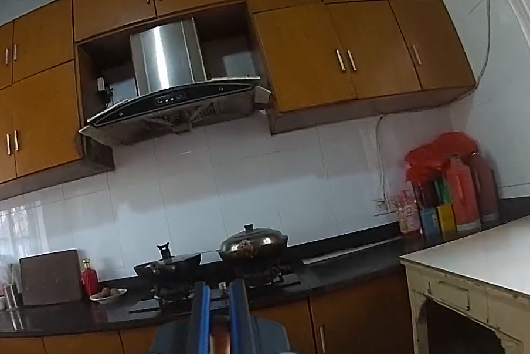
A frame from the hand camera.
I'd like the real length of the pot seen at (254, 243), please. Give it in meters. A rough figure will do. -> 0.3 metres or so.
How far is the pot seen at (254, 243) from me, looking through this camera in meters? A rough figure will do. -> It's roughly 1.5 metres from the lens.
